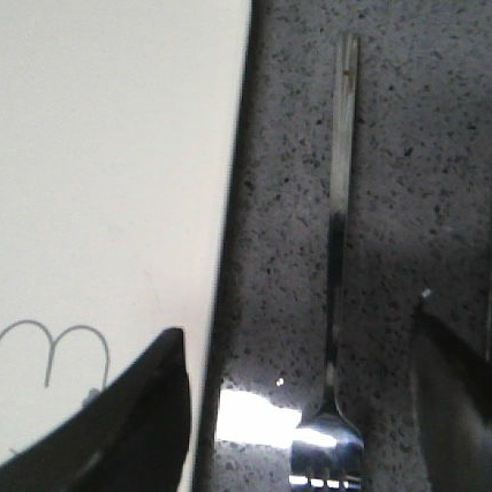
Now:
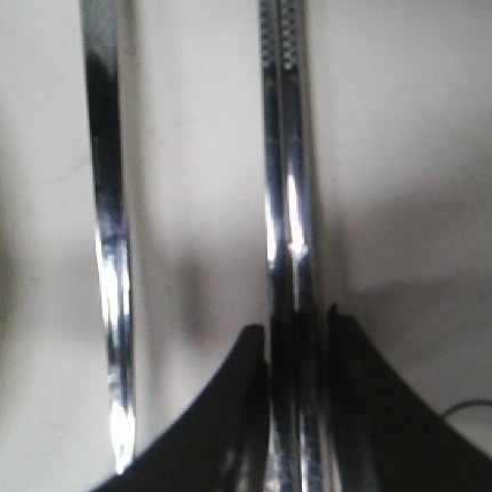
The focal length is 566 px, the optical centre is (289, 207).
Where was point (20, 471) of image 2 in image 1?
out of view
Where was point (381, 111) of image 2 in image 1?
[53, 160]
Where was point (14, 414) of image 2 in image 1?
out of view
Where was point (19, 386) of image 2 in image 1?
out of view
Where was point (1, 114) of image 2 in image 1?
out of view
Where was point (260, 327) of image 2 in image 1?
on the gripper
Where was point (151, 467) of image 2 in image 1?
on the gripper
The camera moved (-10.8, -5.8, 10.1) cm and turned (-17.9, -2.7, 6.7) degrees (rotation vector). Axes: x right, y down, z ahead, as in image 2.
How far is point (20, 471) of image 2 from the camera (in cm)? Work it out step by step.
Match in image 1: out of view, so can't triangulate
Estimated depth ~ 14.6 cm
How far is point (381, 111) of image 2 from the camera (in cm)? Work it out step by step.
Match in image 1: (53, 160)
Lens distortion: small
Corrected for the turn = (53, 160) rotated by (17.9, 2.7, -6.7) degrees = (54, 3)
Parallax in x = 54 - 381 = -327 px
Pixels from centre = 54 - 289 = -235 px
Depth = (focal length * move right - pixels from centre * move ahead) / parallax = (566 * (-10.8) - (-235) * 10.1) / (-327) = (-6112.8 - (-2373.5)) / (-327) = -3739.3 / (-327) = 11.4 cm
